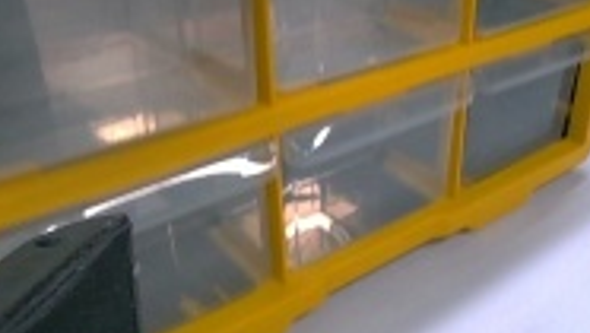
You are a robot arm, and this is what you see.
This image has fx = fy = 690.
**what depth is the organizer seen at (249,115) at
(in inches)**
11.3 inches

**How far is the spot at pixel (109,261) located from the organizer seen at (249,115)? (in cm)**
20.1 centimeters

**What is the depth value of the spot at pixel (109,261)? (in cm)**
8.8 centimeters

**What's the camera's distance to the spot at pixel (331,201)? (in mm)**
343 millimeters

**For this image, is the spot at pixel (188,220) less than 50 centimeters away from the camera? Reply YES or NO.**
YES

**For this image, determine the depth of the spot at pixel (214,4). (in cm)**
26.7 centimeters

